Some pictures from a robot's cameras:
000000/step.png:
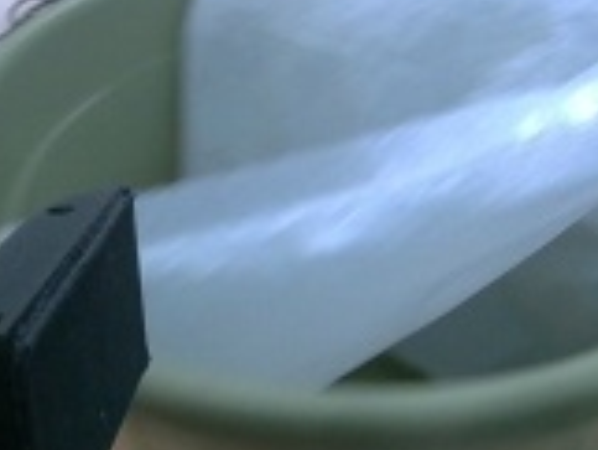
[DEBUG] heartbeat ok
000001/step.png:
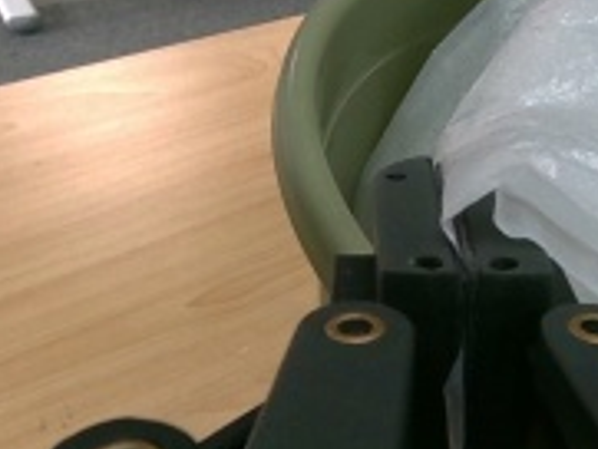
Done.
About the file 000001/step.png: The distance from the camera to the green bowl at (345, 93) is 8 inches.
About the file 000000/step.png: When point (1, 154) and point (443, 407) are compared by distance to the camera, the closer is point (443, 407).
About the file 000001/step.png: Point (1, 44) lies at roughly 62 inches from the camera.
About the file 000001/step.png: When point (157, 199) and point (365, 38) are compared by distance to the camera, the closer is point (365, 38).
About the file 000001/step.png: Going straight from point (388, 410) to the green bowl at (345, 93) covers 6 inches.
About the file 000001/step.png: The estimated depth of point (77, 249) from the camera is 15 inches.
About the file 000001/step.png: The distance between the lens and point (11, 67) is 60 inches.
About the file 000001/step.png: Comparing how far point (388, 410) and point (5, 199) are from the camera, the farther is point (5, 199).
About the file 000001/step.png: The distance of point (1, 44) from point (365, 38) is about 60 inches.
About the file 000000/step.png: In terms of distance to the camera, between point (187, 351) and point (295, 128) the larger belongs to point (295, 128).
